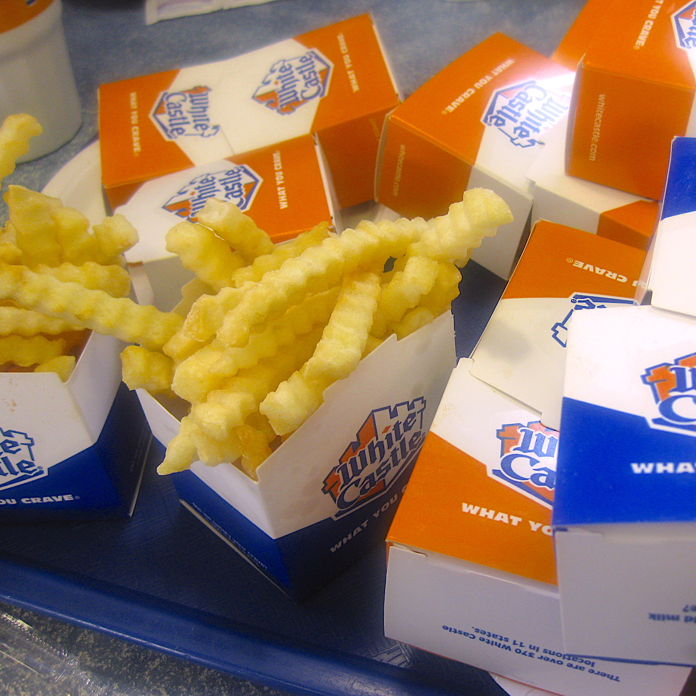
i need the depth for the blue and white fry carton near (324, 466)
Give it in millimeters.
310 millimetres.
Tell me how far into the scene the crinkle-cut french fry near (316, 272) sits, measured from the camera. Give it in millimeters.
279 millimetres.
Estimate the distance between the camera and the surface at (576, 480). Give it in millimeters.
241 millimetres.
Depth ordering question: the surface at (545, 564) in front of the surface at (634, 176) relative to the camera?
Yes.
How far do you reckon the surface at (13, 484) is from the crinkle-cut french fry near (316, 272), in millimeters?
154 millimetres.
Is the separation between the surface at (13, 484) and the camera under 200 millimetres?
No.
